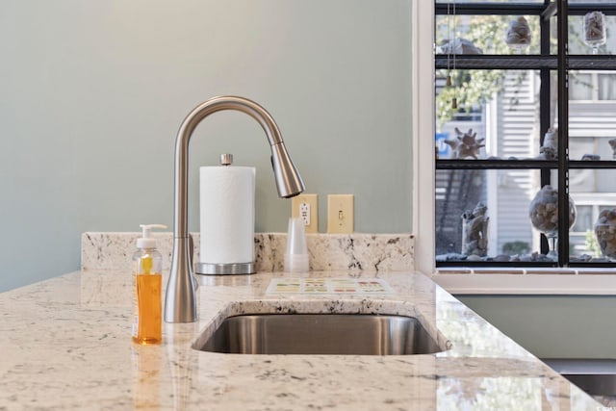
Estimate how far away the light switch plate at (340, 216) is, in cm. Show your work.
Opposite edges: (340, 194), (340, 233)
Physical size ≈ 12.0 cm
Apparent size = 233 − 194 = 39 px
Focal length ≈ 560 px
Distance from the camera = focal length × physical size ÷ apparent size = 560 × 12.0 ÷ 39 = 172.3 cm
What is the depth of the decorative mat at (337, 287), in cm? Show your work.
Opposite edges: (268, 286), (389, 286)
Physical size ≈ 29.4 cm
Apparent size = 389 − 268 = 121 px
Distance from the camera = focal length × physical size ÷ apparent size = 560 × 29.4 ÷ 121 = 136.1 cm
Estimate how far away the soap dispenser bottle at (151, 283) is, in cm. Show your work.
Opposite edges: (150, 224), (145, 344)
Physical size ≈ 17.4 cm
Apparent size = √((150 − 145)² + (344 − 224)²) = 120 px
Distance from the camera = focal length × physical size ÷ apparent size = 560 × 17.4 ÷ 120 = 81.2 cm
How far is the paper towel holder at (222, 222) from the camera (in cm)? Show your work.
Opposite edges: (225, 153), (225, 275)
Physical size ≈ 33.5 cm
Apparent size = 275 − 153 = 122 px
Distance from the camera = focal length × physical size ÷ apparent size = 560 × 33.5 ÷ 122 = 153.8 cm
